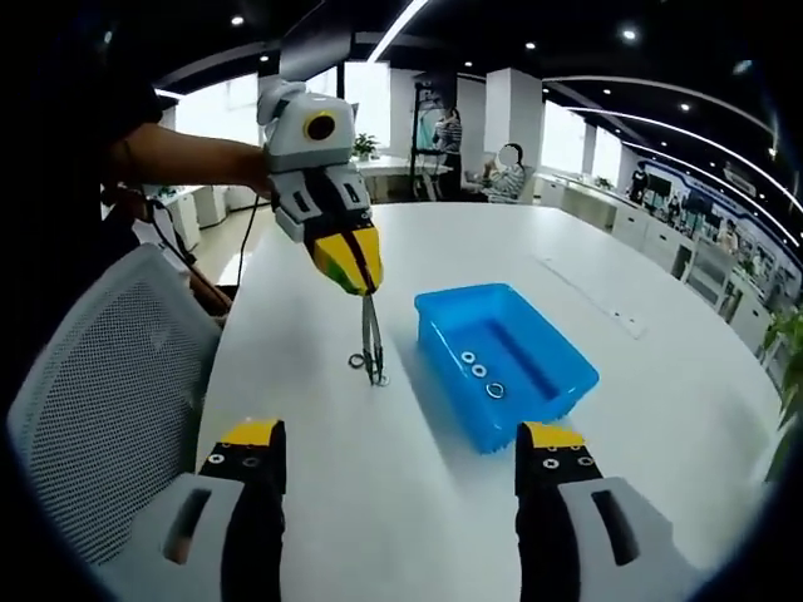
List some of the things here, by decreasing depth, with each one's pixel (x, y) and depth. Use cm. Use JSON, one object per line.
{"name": "white cabinet", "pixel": [208, 200], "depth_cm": 288.4}
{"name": "green potted plant", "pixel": [364, 147], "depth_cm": 273.0}
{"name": "blue plastic tray", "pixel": [535, 374], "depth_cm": 24.9}
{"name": "metal washer", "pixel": [494, 390], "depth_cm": 23.6}

